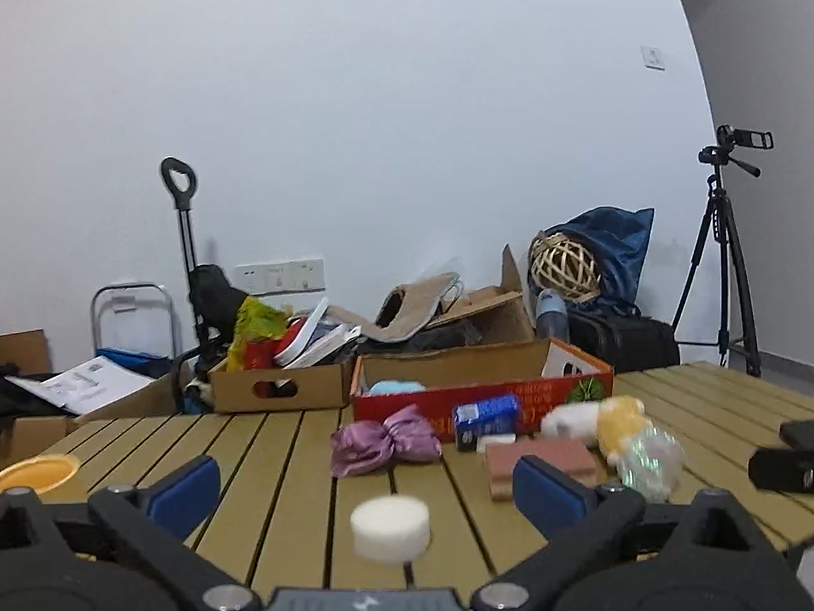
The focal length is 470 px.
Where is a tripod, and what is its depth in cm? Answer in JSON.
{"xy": [724, 265], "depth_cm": 101.4}
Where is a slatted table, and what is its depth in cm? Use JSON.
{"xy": [269, 460], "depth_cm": 55.1}
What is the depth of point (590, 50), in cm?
118.7
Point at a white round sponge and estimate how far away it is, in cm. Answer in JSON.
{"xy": [390, 527], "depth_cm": 32.9}
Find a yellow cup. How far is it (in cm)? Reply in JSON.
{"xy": [35, 471], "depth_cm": 35.6}
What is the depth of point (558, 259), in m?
1.151
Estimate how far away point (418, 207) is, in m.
1.282
